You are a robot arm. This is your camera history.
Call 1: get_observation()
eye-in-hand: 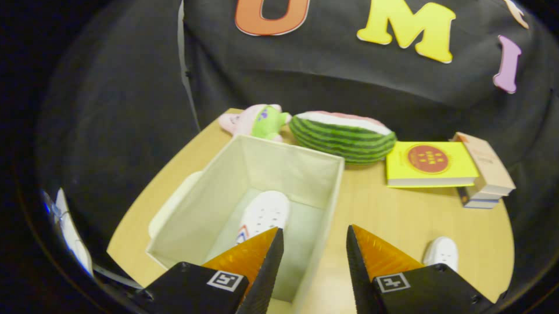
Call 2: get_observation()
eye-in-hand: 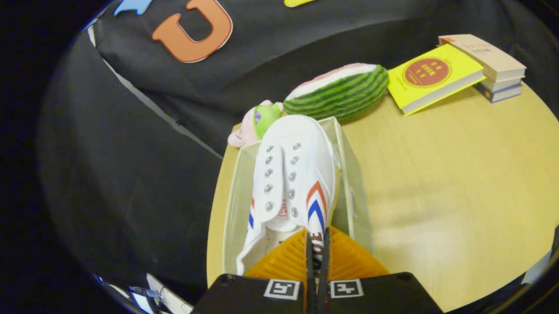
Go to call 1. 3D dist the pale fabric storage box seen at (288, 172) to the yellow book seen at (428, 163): 15.1 inches
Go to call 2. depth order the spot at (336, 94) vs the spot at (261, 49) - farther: the spot at (261, 49)
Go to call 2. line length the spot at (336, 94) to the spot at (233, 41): 18.3 inches
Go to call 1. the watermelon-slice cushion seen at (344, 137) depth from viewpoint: 16.1 inches
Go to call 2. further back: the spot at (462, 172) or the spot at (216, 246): the spot at (216, 246)
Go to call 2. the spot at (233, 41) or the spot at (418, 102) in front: the spot at (418, 102)
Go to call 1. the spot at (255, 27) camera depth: 21.4 inches
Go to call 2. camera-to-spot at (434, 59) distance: 12.2 inches
